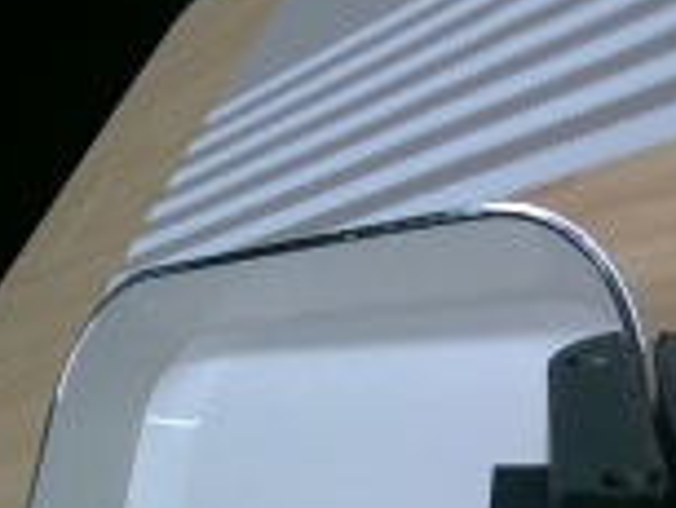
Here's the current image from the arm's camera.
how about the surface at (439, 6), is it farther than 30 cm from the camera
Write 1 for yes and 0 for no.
1
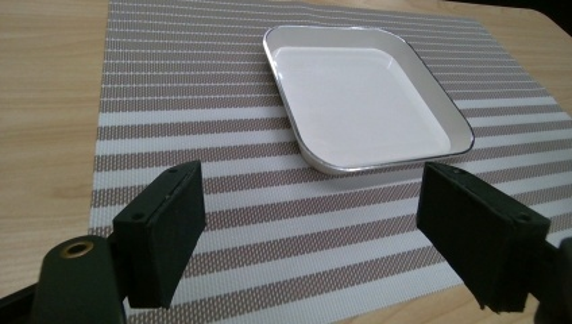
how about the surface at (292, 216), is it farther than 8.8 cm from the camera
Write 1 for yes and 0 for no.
1
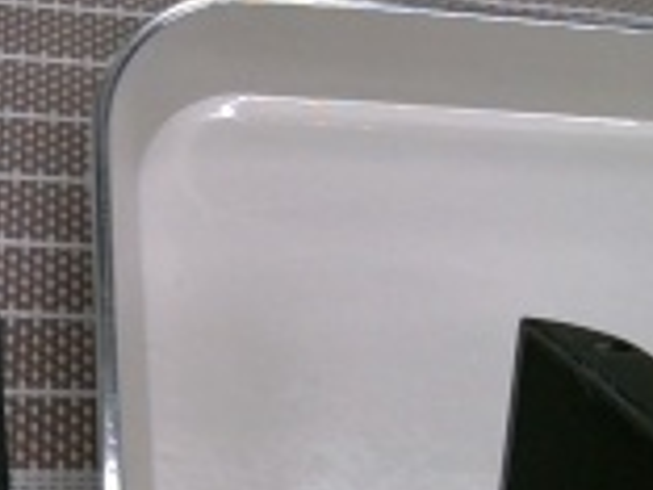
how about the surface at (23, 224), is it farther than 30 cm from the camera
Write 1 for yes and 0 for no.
0
